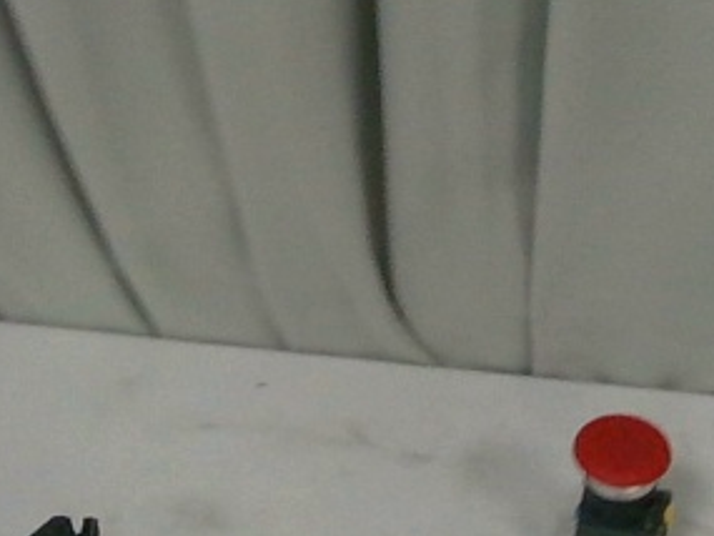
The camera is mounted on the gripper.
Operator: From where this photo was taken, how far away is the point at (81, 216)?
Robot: It's 0.543 m away.
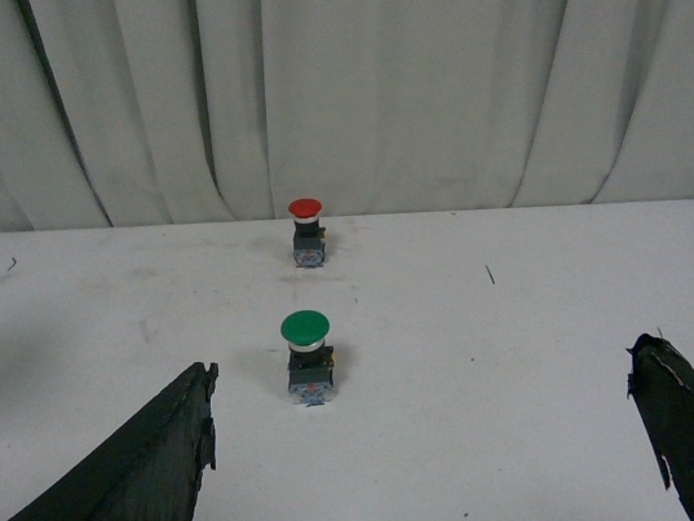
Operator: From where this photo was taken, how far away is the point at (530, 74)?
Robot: It's 0.607 m away.
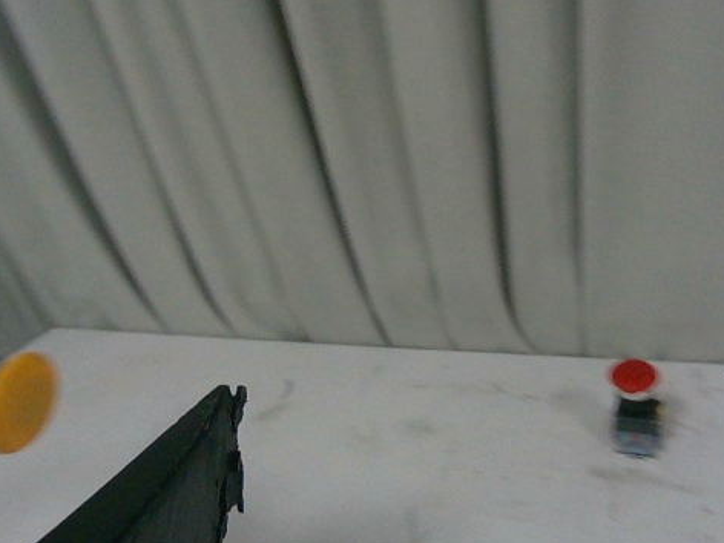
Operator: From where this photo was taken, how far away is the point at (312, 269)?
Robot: It's 0.689 m away.
